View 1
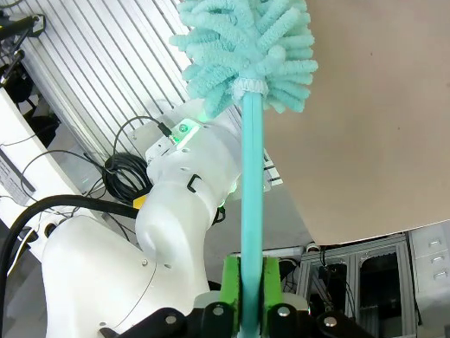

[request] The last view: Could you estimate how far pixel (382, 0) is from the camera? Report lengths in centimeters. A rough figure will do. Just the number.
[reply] 27
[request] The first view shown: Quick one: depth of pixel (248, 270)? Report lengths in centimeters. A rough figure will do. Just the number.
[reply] 13
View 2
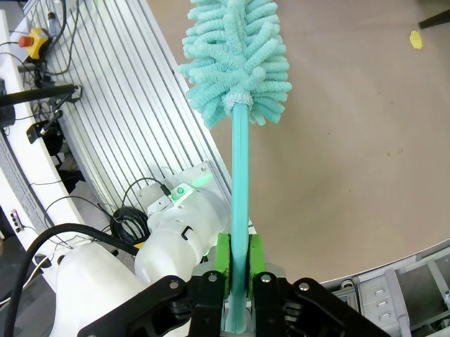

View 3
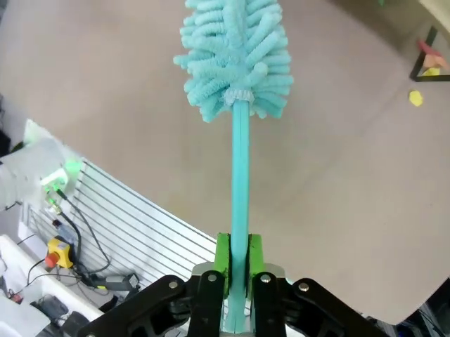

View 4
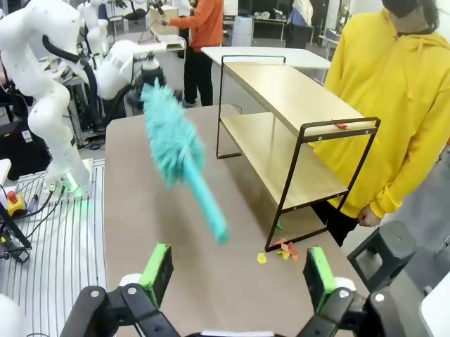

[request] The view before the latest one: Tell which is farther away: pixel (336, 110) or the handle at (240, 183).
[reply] pixel (336, 110)
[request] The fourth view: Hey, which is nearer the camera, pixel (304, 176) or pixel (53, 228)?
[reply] pixel (304, 176)
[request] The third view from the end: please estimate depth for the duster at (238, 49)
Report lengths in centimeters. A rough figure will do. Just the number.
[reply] 14
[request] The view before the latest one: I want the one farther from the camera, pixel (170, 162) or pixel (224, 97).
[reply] pixel (170, 162)
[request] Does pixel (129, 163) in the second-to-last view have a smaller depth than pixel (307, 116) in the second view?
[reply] No.
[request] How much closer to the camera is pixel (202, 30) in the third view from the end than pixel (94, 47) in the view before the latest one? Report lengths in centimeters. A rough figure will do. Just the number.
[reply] 23
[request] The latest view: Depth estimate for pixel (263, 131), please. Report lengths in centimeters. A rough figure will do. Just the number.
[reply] 68
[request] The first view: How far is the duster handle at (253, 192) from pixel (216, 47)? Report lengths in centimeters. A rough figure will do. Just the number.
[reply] 6
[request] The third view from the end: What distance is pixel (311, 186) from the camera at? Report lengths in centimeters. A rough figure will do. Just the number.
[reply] 39
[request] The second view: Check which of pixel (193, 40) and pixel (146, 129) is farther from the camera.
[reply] pixel (146, 129)
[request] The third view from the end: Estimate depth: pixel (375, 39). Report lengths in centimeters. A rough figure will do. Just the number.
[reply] 27
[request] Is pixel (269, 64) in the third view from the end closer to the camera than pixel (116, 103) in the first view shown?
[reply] Yes.
